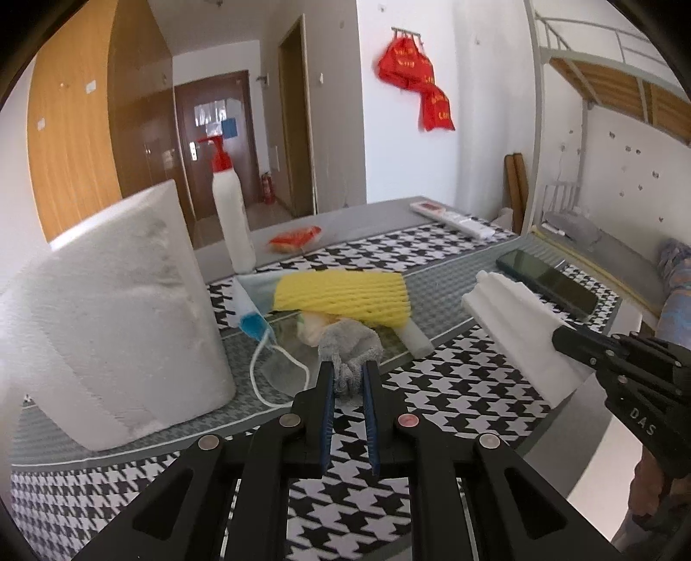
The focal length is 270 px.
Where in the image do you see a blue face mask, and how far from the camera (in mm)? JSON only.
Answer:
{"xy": [255, 322], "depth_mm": 198}

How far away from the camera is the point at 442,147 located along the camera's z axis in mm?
1407

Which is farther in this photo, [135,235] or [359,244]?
[359,244]

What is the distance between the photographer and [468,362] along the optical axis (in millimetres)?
213

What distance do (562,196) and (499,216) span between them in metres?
0.61

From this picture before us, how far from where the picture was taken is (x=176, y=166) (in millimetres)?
2452

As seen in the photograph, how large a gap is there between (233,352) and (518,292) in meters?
0.26

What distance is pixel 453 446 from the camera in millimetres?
68

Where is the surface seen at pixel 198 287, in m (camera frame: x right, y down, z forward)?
(-0.115, -0.010, 0.182)

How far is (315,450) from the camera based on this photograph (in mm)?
68

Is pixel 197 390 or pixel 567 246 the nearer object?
pixel 197 390

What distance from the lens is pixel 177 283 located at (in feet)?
0.42

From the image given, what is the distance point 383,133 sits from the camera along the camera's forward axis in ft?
3.99

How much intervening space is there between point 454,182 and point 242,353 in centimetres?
180.9

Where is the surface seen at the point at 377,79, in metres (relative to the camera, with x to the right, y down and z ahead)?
(0.156, -1.146, 1.020)

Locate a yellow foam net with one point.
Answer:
[345,296]

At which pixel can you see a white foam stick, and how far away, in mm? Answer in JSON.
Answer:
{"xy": [416, 339], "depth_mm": 228}

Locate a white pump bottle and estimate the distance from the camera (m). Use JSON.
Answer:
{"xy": [231, 216], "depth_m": 0.309}

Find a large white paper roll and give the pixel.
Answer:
[112,319]

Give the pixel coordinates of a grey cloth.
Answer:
(350, 345)

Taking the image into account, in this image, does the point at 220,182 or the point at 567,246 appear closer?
the point at 220,182

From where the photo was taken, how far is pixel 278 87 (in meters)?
2.04

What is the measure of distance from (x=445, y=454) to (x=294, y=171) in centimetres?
287.6
